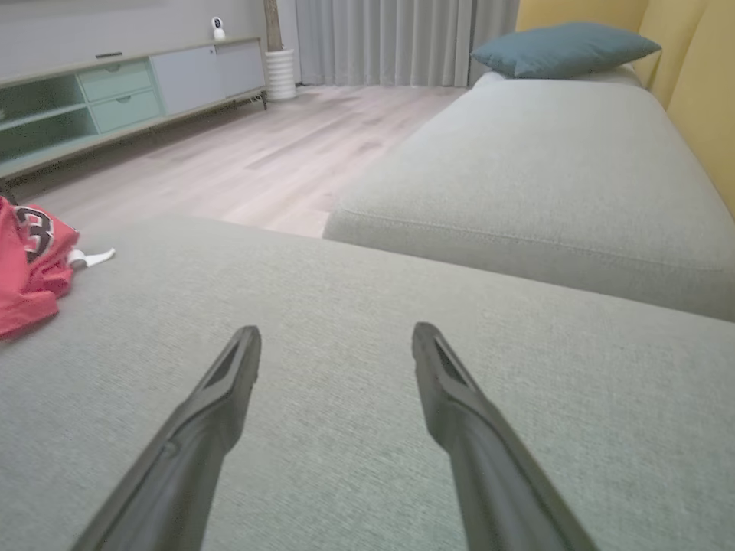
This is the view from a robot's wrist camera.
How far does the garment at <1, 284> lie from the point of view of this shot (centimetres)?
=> The depth is 29.6 centimetres.
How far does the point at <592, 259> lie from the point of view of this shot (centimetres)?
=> The depth is 47.4 centimetres.
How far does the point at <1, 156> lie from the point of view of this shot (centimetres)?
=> The depth is 162.8 centimetres.
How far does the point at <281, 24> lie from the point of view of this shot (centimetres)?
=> The depth is 346.0 centimetres.
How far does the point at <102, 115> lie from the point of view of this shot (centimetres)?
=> The depth is 188.5 centimetres.
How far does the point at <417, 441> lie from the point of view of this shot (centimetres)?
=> The depth is 20.6 centimetres.
